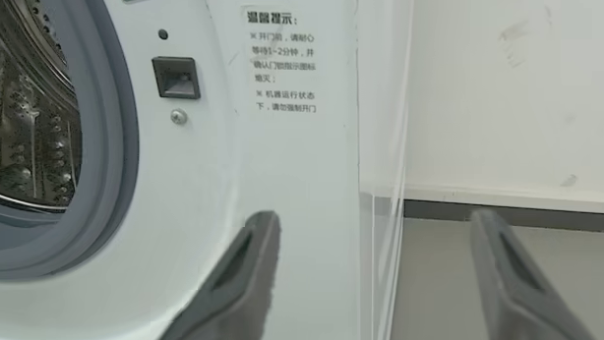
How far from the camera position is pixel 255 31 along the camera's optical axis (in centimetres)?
22.8

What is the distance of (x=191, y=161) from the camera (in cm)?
29.8

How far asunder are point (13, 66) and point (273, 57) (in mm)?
498

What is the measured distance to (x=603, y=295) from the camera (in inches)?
28.23

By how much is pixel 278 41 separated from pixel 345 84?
3.5cm

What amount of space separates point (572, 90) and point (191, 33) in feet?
2.287

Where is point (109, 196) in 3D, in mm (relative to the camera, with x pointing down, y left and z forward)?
(17, 121, 327)

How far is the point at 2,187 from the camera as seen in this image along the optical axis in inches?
19.93

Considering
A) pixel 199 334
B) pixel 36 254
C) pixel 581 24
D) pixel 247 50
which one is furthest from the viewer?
pixel 581 24

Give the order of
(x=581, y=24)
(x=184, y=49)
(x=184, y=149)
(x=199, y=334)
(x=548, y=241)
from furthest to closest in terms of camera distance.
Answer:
(x=548, y=241) > (x=581, y=24) > (x=184, y=149) > (x=184, y=49) > (x=199, y=334)

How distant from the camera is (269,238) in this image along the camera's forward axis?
0.105 metres

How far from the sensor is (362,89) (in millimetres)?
240

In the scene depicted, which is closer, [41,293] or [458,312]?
[41,293]

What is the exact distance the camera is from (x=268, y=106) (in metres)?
0.245

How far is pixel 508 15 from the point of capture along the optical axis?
0.726 m

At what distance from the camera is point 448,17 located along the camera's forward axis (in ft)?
2.474

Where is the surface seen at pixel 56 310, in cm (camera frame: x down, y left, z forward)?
(11.2, 19.5, 40.9)

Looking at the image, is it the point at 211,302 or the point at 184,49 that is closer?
the point at 211,302

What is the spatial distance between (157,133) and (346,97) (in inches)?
4.79

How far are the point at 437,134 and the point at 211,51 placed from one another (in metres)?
0.660

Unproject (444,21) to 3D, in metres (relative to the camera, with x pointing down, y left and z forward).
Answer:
(-0.237, -0.224, 0.759)

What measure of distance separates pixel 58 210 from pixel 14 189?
0.082m

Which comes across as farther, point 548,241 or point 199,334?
point 548,241
